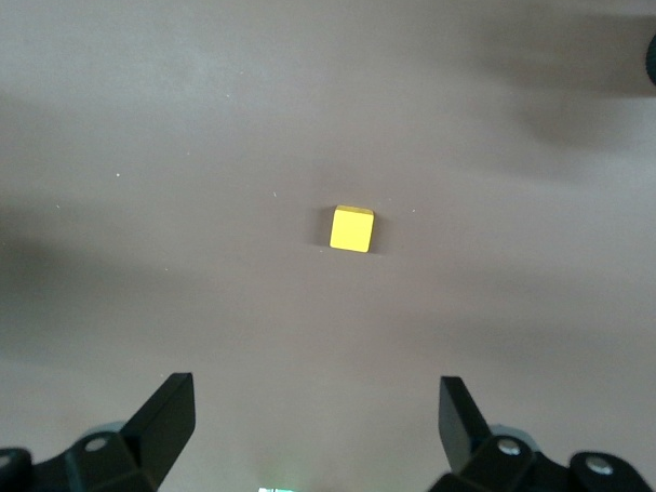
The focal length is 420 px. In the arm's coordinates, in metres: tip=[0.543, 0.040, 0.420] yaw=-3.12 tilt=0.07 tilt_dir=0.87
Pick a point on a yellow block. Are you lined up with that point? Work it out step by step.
Yellow block: at (351, 229)
Going straight down, the gripper lands at: (350, 232)
Gap right in the picture ≈ 0.002 m
Gap up in the picture ≈ 0.004 m
Picture right, in the arm's axes = (cos(yaw), sin(yaw)) = (cos(-3.12), sin(-3.12)) = (-1.000, -0.022)
Picture up, in the arm's axes = (-sin(yaw), cos(yaw)) = (0.022, -1.000)
Move = gap right × picture right + gap up × picture up = 0.002 × (-1.000, -0.022) + 0.004 × (0.022, -1.000) = (-0.002, -0.004) m
New position = tip + move = (0.543, 0.040) + (-0.002, -0.004) = (0.541, 0.036) m
Distance to move = √((-0.002)² + (-0.004)²) = 0.004 m
Lined up (within 0.02 m)? 0.004 < 0.02, so yes
